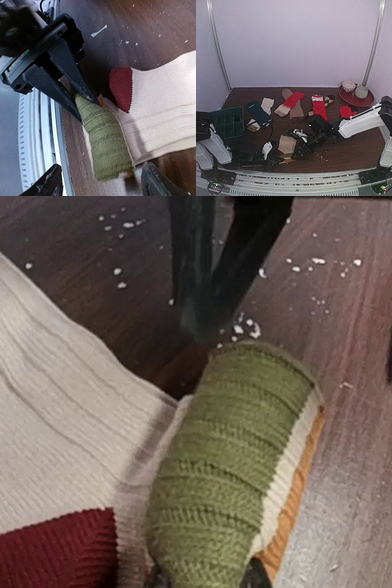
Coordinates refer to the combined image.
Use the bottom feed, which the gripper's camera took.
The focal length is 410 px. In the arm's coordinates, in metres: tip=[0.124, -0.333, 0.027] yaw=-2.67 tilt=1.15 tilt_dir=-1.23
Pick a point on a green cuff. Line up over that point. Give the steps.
Green cuff: pixel (229, 452)
Going straight down, the gripper lands at: (207, 576)
Gap right in the image ≈ -0.001 m
Gap up in the image ≈ 0.025 m
Image right, in the arm's axes = (cos(yaw), sin(yaw)) = (cos(-2.67), sin(-2.67)) = (-0.891, -0.454)
Image up, in the arm's axes = (-sin(yaw), cos(yaw)) = (0.454, -0.891)
Move = gap right * image right + gap up * image up = -0.001 * (-0.891, -0.454) + 0.025 * (0.454, -0.891) = (0.012, -0.022) m
Goal = tip + move = (0.124, -0.333) + (0.012, -0.022) = (0.136, -0.355) m
Distance to move = sqrt(0.012^2 + (-0.022)^2) = 0.025 m
Lined up before moving (within 0.02 m)? 0.025 >= 0.02, so no
